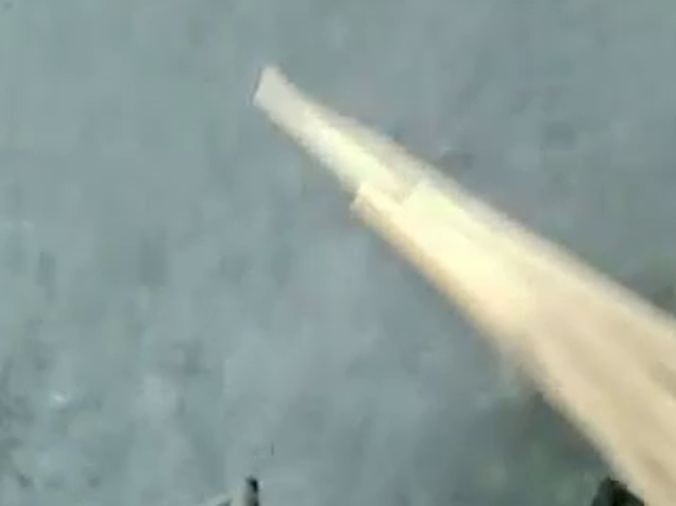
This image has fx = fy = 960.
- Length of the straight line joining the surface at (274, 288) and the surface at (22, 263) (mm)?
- Approximately 61mm
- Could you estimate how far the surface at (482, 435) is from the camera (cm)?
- Approximately 21.9cm
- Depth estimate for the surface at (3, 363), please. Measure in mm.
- Approximately 226mm
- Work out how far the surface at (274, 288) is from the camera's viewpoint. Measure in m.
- Approximately 0.231m
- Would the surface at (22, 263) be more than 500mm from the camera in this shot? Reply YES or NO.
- NO
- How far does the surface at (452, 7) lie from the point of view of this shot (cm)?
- Approximately 26.5cm
